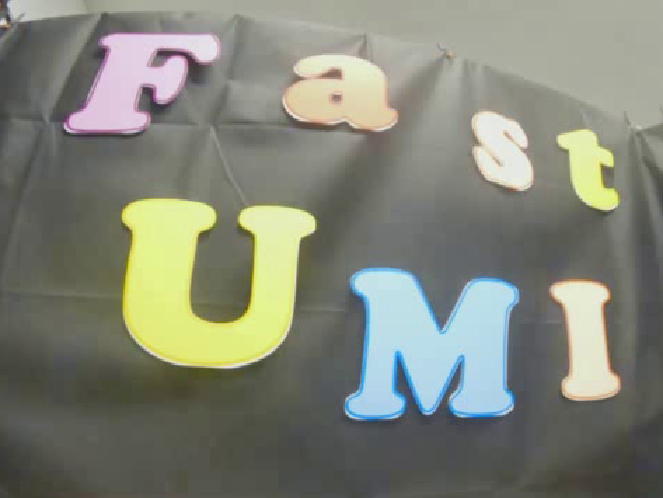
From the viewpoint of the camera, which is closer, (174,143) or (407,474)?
(407,474)

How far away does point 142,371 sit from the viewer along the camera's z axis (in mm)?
679

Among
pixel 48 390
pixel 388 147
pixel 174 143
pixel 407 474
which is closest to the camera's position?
pixel 48 390

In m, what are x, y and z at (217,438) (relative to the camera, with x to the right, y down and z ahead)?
(-0.194, 0.356, 0.674)

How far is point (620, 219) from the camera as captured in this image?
43.32 inches

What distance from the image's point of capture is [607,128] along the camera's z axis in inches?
46.41

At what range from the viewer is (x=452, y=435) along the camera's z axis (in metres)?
0.781

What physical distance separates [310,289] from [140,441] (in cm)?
42.9

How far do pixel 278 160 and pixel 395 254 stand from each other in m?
0.315

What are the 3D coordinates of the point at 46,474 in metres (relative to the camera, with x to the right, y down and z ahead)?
(-0.499, 0.412, 0.563)

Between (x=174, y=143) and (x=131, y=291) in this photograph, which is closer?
(x=131, y=291)

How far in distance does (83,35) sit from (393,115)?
78.2cm

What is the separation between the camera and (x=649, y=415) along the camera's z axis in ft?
2.870

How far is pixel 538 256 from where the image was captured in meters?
0.979

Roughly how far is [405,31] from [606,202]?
2.525 ft

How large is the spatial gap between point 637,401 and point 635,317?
25.1 cm

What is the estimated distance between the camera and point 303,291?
806 mm

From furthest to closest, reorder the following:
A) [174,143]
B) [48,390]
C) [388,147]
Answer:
[388,147]
[174,143]
[48,390]

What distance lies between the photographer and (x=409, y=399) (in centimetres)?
79.1

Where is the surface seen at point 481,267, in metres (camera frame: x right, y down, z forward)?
(0.320, 0.036, 0.924)

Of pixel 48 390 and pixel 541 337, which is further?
pixel 541 337

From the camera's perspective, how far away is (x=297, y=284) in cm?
80.8

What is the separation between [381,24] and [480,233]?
2.373ft
